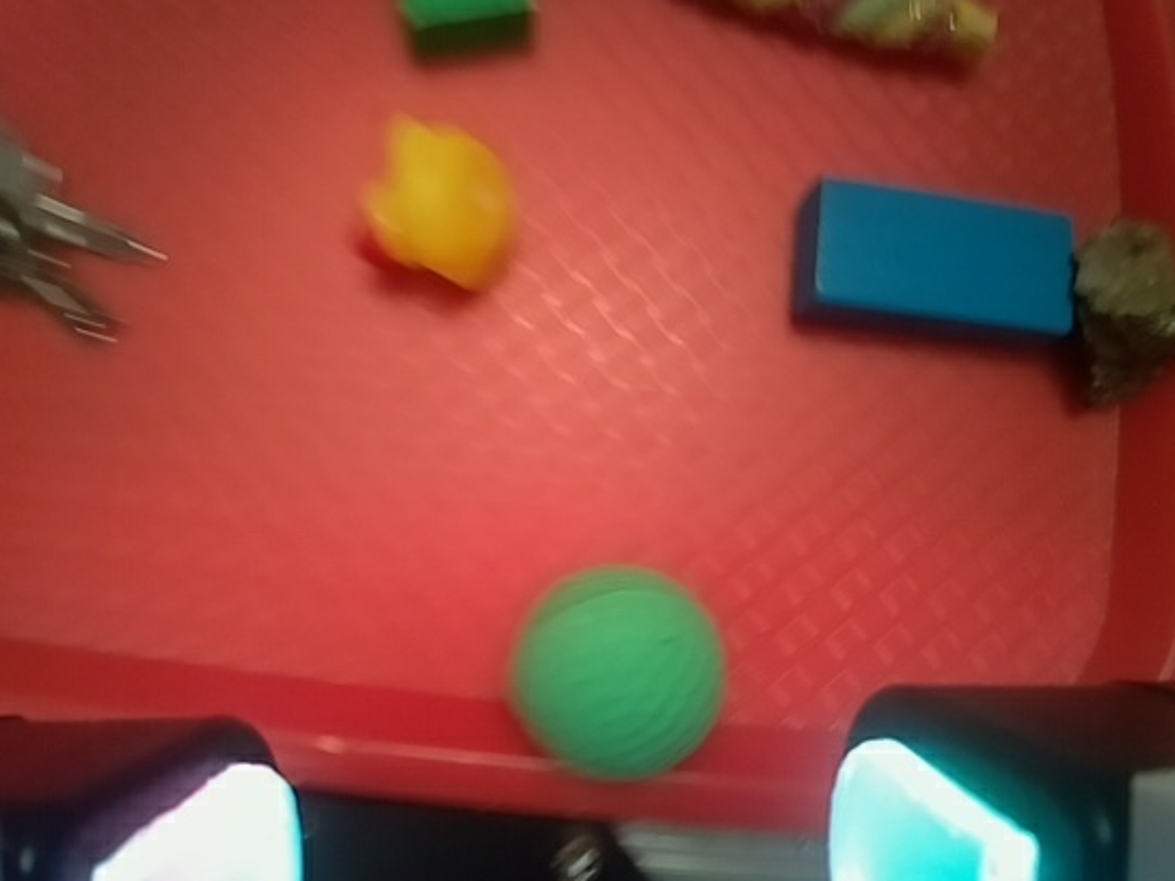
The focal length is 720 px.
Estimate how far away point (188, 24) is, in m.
0.167
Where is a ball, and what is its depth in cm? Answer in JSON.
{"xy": [620, 674], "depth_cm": 13.6}
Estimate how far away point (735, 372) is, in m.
0.171
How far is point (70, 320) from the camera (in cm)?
16.3
